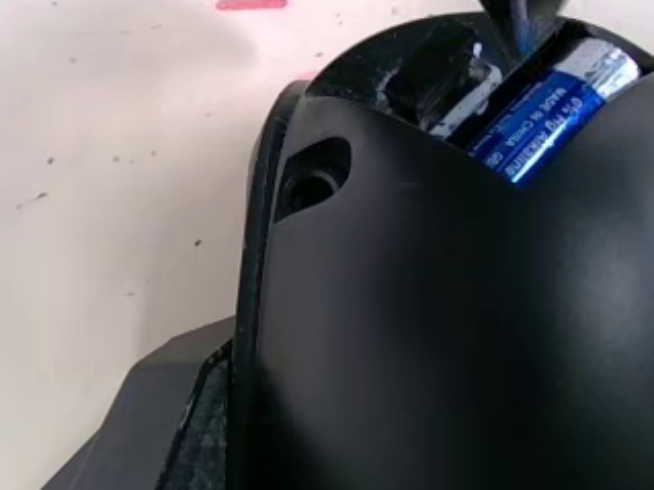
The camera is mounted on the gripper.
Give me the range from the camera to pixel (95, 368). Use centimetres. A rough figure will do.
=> Somewhere near 11 cm.
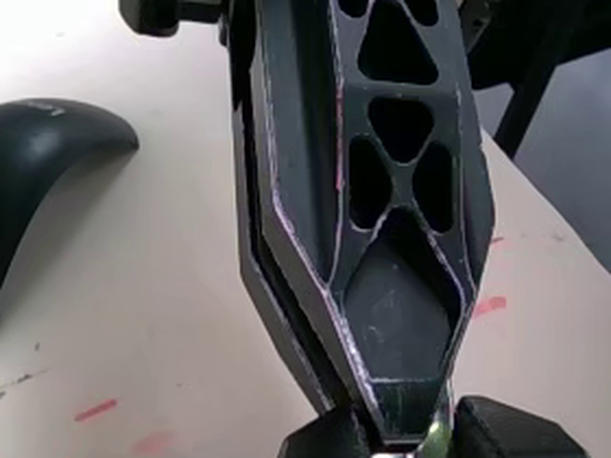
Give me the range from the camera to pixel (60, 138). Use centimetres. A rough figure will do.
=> Somewhere near 27 cm.
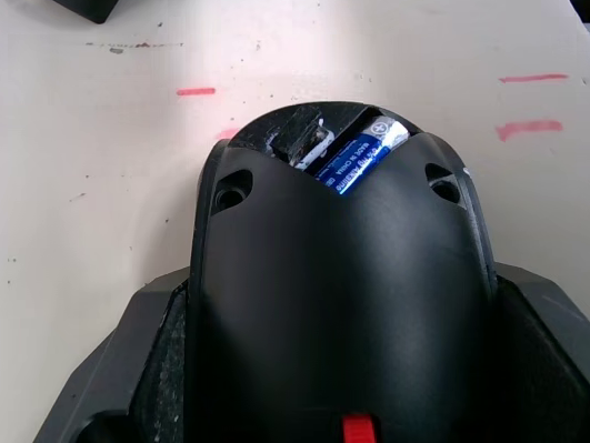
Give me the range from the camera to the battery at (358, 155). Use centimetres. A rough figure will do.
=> Somewhere near 9 cm.
